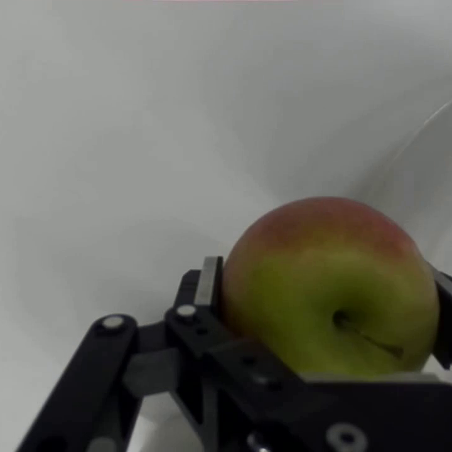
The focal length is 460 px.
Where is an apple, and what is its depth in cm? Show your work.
Pixel: (321, 270)
Edge pixels: (223, 283), (436, 292)
Size in pixels = √((436 − 223)² + (292 − 283)²) = 213 px
True size ≈ 6.2 cm
Depth = focal length × true size / size in pixels = 460 × 6.2 / 213 = 13.4 cm
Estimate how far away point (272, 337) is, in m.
0.126
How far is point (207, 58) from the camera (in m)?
0.217
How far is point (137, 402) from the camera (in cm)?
11.9
